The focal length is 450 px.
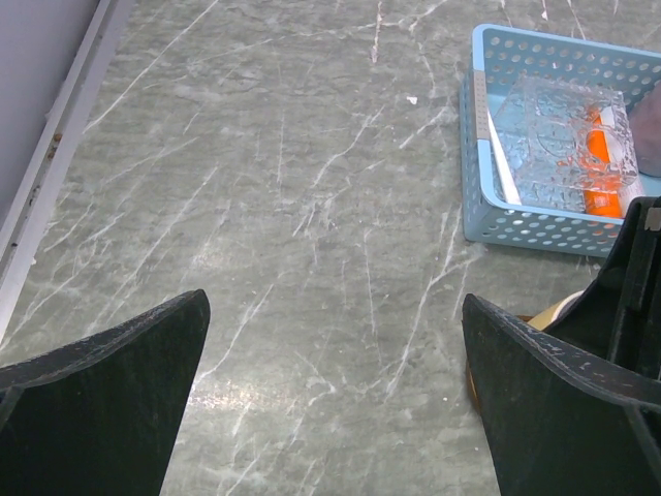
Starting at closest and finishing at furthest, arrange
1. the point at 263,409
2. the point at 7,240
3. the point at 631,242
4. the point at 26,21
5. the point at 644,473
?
the point at 644,473 < the point at 631,242 < the point at 263,409 < the point at 7,240 < the point at 26,21

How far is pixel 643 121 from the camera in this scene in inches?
17.38

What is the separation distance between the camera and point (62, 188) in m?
0.412

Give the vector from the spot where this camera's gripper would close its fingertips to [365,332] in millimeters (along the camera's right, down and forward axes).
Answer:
(29, 54, 232)

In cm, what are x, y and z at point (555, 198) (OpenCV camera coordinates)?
(23.3, -5.1, 45.0)

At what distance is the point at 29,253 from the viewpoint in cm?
38.9

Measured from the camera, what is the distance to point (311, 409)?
35.3 centimetres

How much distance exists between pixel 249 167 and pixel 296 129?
6.7 cm

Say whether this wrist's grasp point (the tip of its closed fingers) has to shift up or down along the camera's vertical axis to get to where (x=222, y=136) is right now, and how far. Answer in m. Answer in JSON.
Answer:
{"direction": "up", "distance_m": 0.129}

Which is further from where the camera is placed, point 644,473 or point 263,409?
point 263,409

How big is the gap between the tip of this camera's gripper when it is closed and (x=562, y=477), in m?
0.086

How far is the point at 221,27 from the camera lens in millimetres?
510

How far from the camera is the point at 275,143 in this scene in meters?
0.452

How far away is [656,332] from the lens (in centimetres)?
16.8

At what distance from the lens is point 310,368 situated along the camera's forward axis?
0.366 meters

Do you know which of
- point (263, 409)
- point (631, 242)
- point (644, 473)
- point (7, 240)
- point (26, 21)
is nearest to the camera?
point (644, 473)

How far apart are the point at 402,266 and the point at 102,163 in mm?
296

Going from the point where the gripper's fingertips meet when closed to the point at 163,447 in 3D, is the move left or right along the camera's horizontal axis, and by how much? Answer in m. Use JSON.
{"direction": "left", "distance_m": 0.045}

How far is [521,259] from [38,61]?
1.717 feet

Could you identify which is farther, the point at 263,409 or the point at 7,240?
the point at 7,240

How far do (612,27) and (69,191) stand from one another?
68.3 cm

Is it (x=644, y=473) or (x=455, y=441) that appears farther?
(x=455, y=441)

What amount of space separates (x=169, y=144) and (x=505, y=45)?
1.151 ft

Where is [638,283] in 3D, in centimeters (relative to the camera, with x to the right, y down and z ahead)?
(12.9, 1.5, 17.9)

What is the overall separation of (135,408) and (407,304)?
31.4 centimetres

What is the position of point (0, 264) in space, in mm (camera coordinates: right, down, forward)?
(-286, 14, 398)

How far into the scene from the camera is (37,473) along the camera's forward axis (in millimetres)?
72
